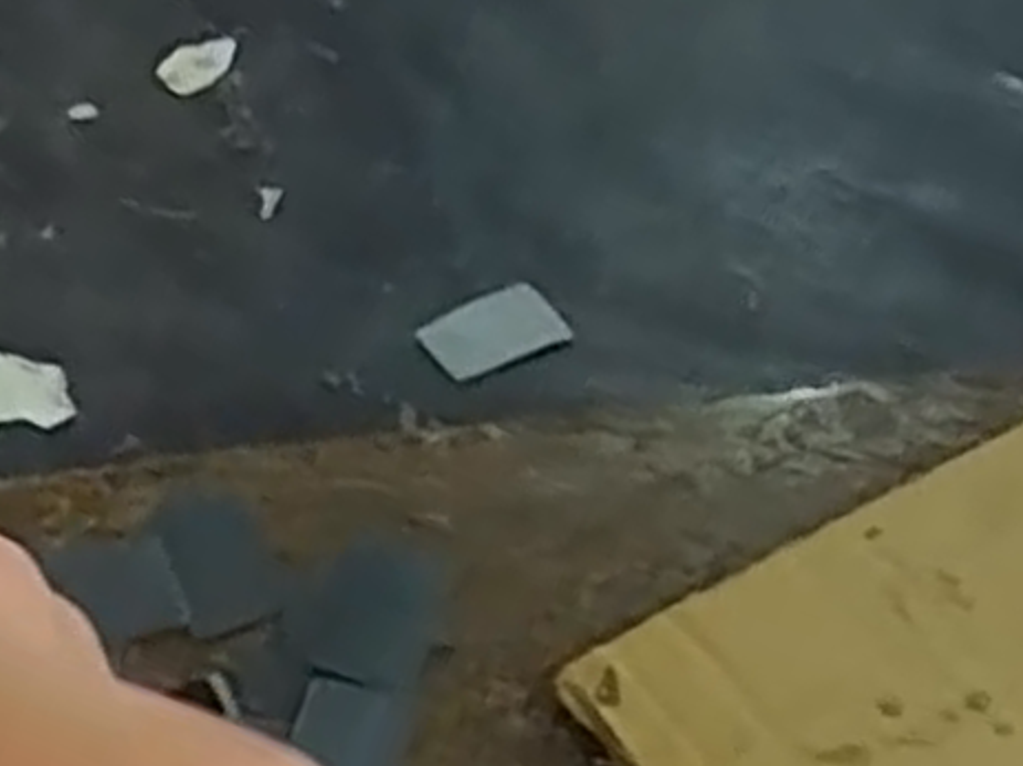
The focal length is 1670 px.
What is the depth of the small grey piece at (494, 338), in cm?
35.8
